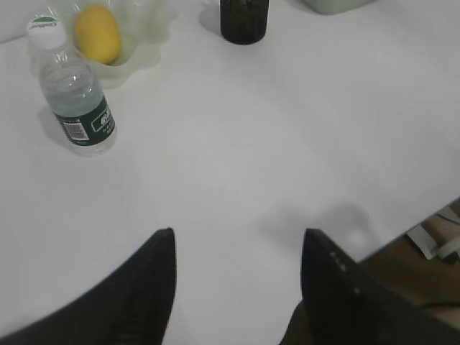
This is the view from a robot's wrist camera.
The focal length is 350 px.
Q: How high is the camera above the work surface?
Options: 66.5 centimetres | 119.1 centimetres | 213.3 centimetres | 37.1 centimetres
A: 37.1 centimetres
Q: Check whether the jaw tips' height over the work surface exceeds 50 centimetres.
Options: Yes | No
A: No
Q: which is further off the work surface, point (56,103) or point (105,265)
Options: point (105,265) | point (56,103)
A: point (56,103)
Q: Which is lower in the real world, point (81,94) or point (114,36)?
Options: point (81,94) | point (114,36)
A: point (114,36)
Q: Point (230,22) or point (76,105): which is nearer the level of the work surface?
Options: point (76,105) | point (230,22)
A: point (230,22)
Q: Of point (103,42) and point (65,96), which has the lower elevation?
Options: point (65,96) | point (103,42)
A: point (103,42)
